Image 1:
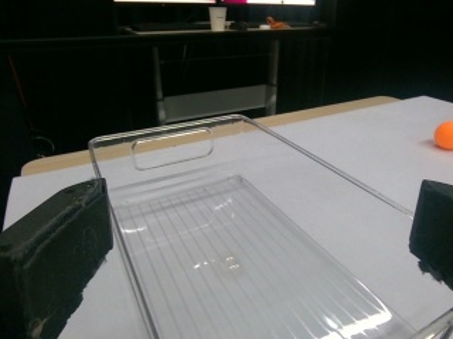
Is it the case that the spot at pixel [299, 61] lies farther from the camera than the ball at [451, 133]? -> yep
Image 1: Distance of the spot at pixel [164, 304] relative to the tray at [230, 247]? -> 7.4 centimeters
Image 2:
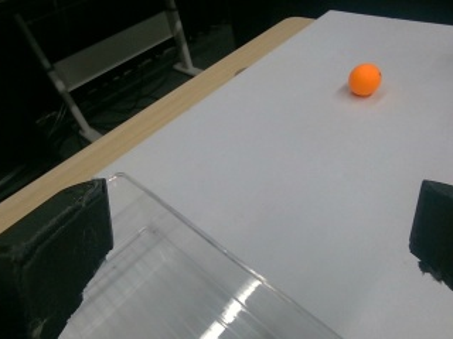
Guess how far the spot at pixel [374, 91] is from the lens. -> 39.8 centimeters
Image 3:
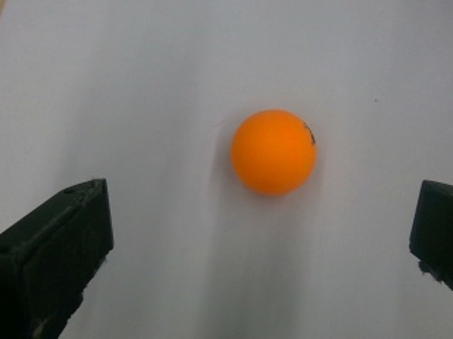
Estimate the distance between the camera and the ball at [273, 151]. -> 13.3 centimeters
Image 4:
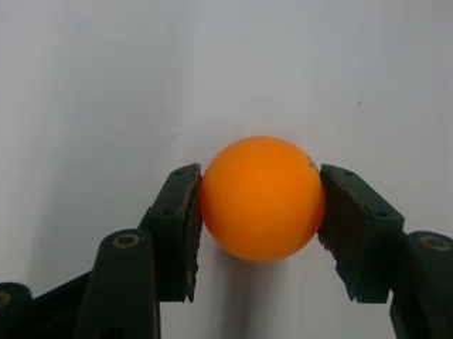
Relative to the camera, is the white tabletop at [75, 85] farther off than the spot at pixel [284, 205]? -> yep
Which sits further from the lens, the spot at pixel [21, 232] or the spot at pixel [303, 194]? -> the spot at pixel [21, 232]
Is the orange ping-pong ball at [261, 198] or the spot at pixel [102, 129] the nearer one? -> the orange ping-pong ball at [261, 198]
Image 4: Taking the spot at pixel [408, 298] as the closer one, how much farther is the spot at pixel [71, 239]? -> 8.5 centimeters
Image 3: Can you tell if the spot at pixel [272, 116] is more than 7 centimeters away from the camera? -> yep
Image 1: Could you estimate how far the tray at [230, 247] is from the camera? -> 26.9 centimeters
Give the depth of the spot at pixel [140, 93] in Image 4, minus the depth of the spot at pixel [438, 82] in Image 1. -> -69.2 centimeters
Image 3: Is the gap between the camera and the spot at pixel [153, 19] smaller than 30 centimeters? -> yep
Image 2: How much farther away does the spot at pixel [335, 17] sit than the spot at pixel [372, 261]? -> 37.3 centimeters
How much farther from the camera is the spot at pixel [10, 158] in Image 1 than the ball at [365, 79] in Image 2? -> 79.6 centimeters
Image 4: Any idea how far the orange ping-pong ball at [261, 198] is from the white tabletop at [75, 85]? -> 13.1 centimeters
